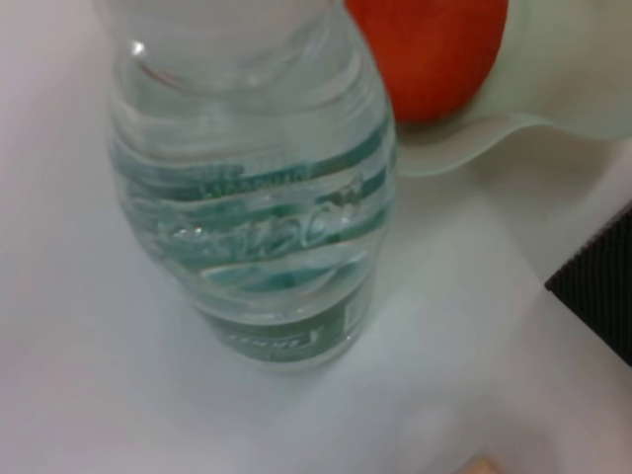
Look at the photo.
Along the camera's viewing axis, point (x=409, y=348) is 21.7 cm out.
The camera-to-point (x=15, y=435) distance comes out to 20.6 cm.
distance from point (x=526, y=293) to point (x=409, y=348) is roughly 4.9 cm
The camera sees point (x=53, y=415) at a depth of 20.8 cm.
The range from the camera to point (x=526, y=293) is 22.4 cm.
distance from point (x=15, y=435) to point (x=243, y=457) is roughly 7.8 cm
